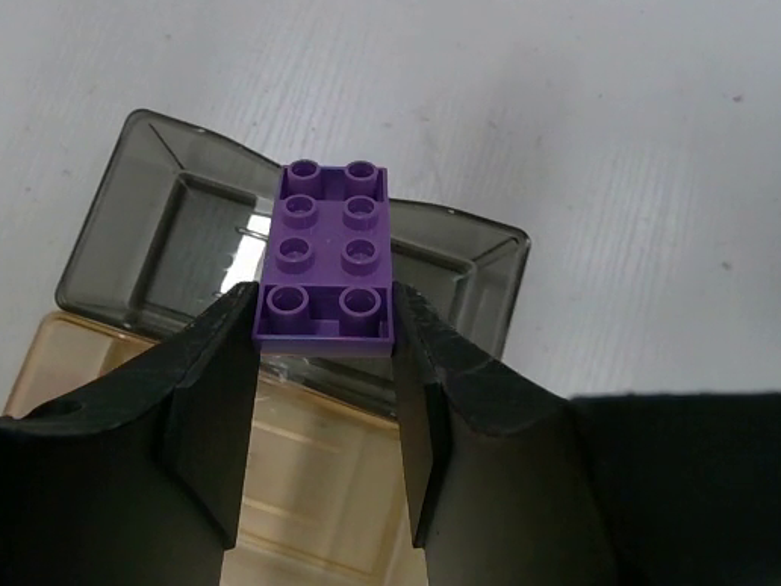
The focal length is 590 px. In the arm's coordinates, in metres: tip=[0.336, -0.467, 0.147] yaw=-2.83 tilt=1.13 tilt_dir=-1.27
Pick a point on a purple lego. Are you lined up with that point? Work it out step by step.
Purple lego: at (327, 276)
Going straight down, the gripper lands at: (323, 295)
Offset right in the picture ≈ 0.002 m
Offset up in the picture ≈ 0.004 m
Picture right, in the arm's axes = (cos(yaw), sin(yaw)) = (cos(-2.83), sin(-2.83)) = (-0.952, -0.307)
Picture up, in the arm's axes = (-sin(yaw), cos(yaw)) = (0.307, -0.952)
Move = offset right · picture right + offset up · picture up = 0.002 · (-0.952, -0.307) + 0.004 · (0.307, -0.952) = (-0.001, -0.004) m
New position = tip + move = (0.336, -0.467) + (-0.001, -0.004) = (0.335, -0.471) m
Distance to move = √((-0.001)² + (-0.004)²) = 0.004 m
Lined up (within 0.02 m)? 0.004 < 0.02, so yes
